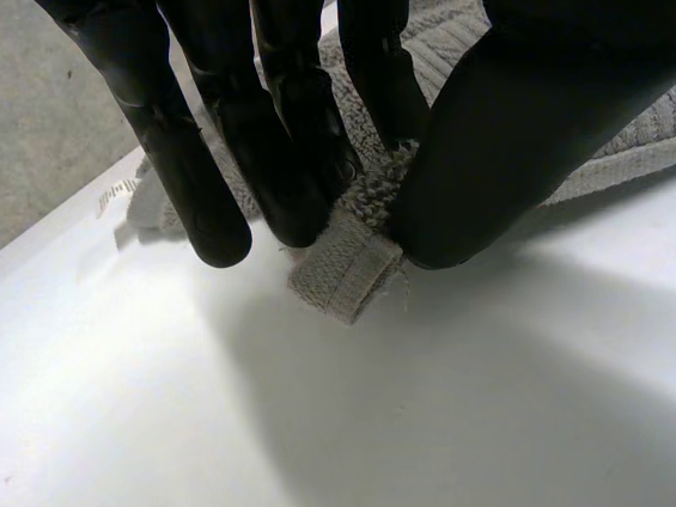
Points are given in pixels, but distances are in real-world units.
From the point at (110, 123) to the point at (10, 237) it is 166 mm.
Seen from the camera, the point at (73, 209) lies at a depth of 481 mm.
In this image, the depth of the point at (41, 10) is roughly 489 mm.
The estimated depth of the point at (12, 144) from the camera is 506 mm.
The z-distance from the camera to the point at (110, 123) is 546 mm.
